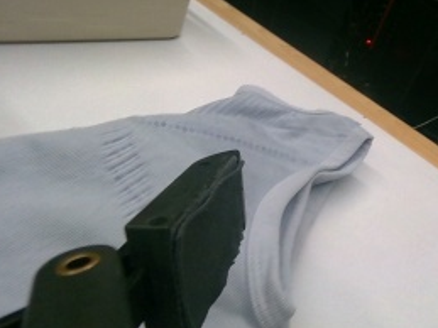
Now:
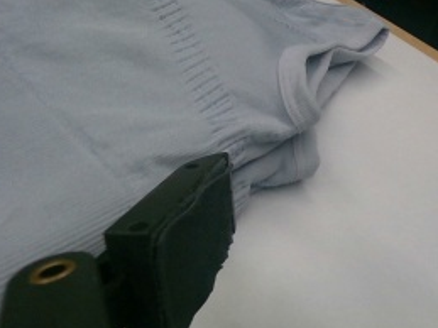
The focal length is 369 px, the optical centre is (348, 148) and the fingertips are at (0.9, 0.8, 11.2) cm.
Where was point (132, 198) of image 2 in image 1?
out of view
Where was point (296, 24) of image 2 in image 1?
[274, 141]
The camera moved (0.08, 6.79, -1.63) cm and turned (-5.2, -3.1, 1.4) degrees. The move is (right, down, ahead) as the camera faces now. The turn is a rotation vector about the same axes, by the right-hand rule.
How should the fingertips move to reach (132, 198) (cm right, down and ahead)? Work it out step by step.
Same point in image 1: out of view, so can't triangulate
Depth ≈ 11.8 cm
Right of the camera = (x - centre x) × depth / focal length = (132 - 348) × 11.8 / 369 = -6.9 cm
Down from the camera = (y - centre y) × depth / focal length = (198 - 148) × 11.8 / 369 = 1.6 cm
From the fingertips = (right, down, depth) - fingertips = (-6.9, 1.6, 11.8) - (0.9, 0.8, 11.2) = (-7.8, 0.8, 0.6) cm
If I closed now, would that point be between the fingertips? no
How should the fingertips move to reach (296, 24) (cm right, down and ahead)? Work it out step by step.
Same point in image 1: (274, 141)
Lens distortion: small
With the camera's turn undone = (274, 141) rotated by (5.2, 3.1, -1.4) degrees = (294, 109)
Disparity in y = 109 - 24 = 85 px
Pixels from centre = 109 - 148 = -39 px
Depth = (focal length × move down - pixels from centre × move ahead) / disparity = (369 × 6.79 - (-39) × (-1.63)) / 85 = (2505.51 - 63.57) / 85 = 2441.94 / 85 = 28.7 cm
Right of the camera = (x - centre x) × depth / focal length = (296 - 348) × 28.7 / 369 = -4.0 cm
Down from the camera = (y - centre y) × depth / focal length = (24 - 148) × 28.7 / 369 = -9.6 cm
From the fingertips = (right, down, depth) - fingertips = (-4.0, -9.6, 28.7) - (0.9, 0.8, 11.2) = (-4.9, -10.4, 17.5) cm
If I closed now, would that point be between the fingertips? no
